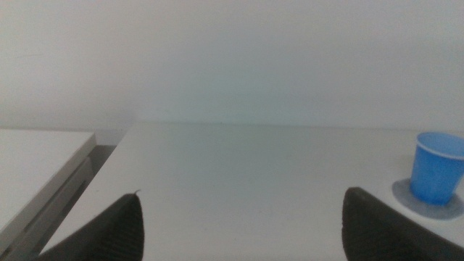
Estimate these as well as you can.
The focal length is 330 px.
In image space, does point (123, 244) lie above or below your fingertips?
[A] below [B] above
[A] below
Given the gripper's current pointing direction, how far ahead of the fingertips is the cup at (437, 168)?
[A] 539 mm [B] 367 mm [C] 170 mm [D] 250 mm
[D] 250 mm
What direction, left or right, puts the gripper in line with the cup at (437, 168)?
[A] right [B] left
[A] right
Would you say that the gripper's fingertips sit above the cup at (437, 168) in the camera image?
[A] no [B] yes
[A] no
